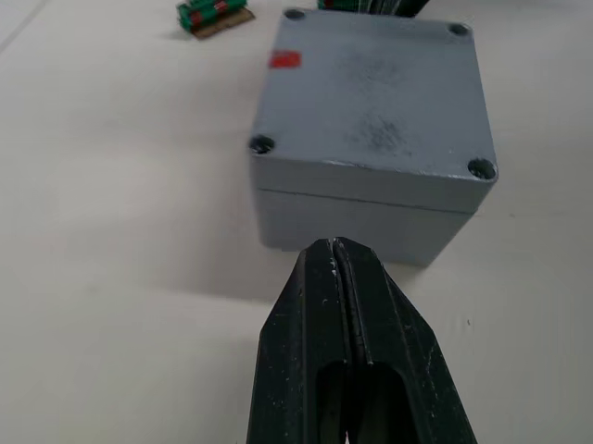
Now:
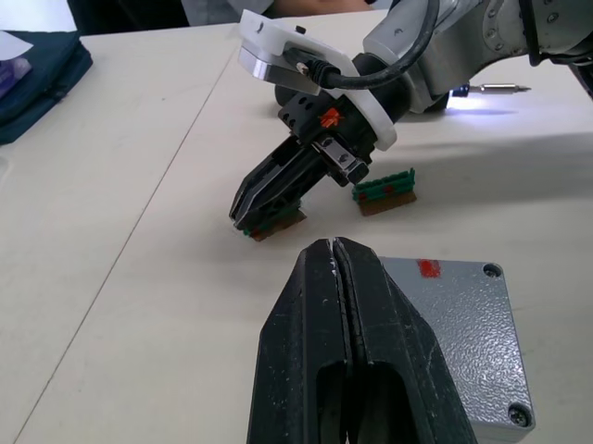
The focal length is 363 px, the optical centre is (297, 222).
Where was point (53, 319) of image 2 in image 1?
out of view
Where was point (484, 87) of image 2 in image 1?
out of view
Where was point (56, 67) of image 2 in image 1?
out of view
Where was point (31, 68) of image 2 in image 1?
out of view
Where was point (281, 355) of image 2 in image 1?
on the gripper
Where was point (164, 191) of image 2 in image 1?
out of view
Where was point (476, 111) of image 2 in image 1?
out of view
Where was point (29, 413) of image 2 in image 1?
out of view
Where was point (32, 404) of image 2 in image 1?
out of view
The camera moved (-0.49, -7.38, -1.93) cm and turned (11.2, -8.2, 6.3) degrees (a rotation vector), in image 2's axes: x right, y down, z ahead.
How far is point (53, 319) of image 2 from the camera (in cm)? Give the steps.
Same point in image 1: out of view, so can't triangulate
Estimated depth ≈ 25.8 cm
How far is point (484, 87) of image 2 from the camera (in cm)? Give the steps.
Same point in image 1: out of view, so can't triangulate
Estimated depth ≈ 34.5 cm
